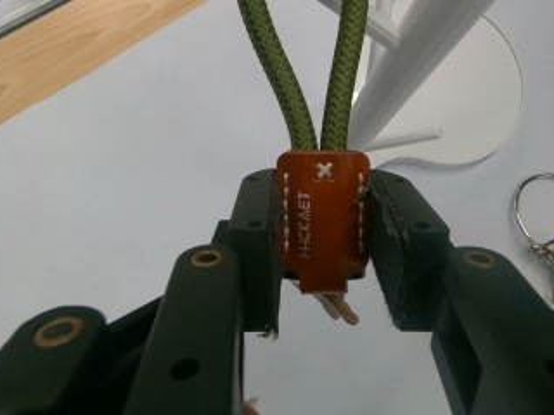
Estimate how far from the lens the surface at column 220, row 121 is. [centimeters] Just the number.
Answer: 31.9
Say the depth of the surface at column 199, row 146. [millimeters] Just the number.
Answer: 314
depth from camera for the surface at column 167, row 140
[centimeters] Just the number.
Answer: 31.3
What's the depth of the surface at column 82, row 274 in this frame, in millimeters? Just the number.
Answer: 290
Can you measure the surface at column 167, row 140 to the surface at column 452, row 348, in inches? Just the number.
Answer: 11.1
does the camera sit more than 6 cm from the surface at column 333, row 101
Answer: yes
